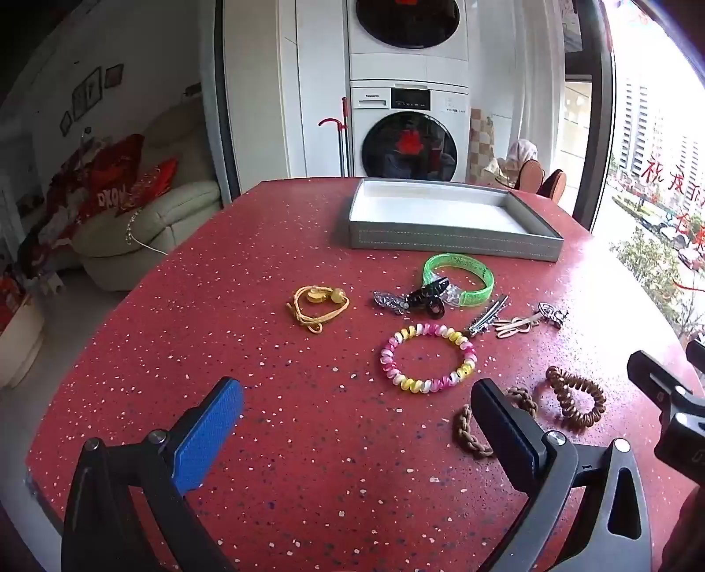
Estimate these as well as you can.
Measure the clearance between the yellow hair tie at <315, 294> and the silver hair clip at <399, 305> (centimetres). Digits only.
2
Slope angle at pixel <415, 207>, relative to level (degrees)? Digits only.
1
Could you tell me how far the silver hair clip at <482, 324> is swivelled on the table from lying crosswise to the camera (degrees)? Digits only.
39
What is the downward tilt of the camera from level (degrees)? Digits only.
37
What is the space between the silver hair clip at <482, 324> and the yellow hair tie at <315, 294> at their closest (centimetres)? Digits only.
10
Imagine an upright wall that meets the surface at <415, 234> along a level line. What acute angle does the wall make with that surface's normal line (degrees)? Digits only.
87
